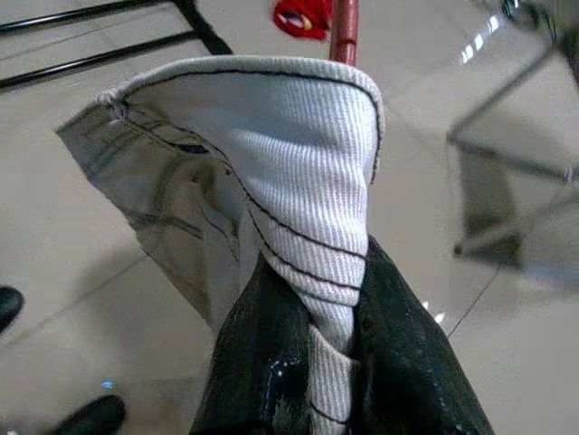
<question>how far past the surface at (356, 187) is the surface at (556, 276), depth-wise
Round it. Answer in a sentence.</question>
<answer>The camera's distance to the surface at (556, 276) is greater than its distance to the surface at (356, 187) by 0.88 metres.</answer>
<question>What's the 3D distance the surface at (556, 276) to the surface at (356, 187)? Round it. Answer in a sentence.</question>
<answer>Going straight from the surface at (556, 276) to the surface at (356, 187) covers 1.13 metres.</answer>
<question>Find the distance between the surface at (513, 290) and the camera. Round it. Answer in a sentence.</question>
<answer>Relative to the camera, the surface at (513, 290) sits at a depth of 0.92 metres.</answer>
<question>From the camera, how far is the surface at (548, 349)? Round it. Answer in a sentence.</question>
<answer>The distance between the lens and the surface at (548, 349) is 0.88 metres.</answer>
<question>How far is the surface at (482, 260) from where the picture was taken? Round it. Answer in a sentence.</question>
<answer>The distance between the camera and the surface at (482, 260) comes out to 0.93 metres.</answer>
<question>I'd like to know the distance between the surface at (548, 349) and the surface at (513, 290). Round it. Answer in a sentence.</question>
<answer>The direct distance between the surface at (548, 349) and the surface at (513, 290) works out to 0.15 metres.</answer>
<question>Distance of the surface at (311, 333) from the lens? Round it. Answer in a sentence.</question>
<answer>The estimated depth of the surface at (311, 333) from the camera is 0.06 metres.</answer>
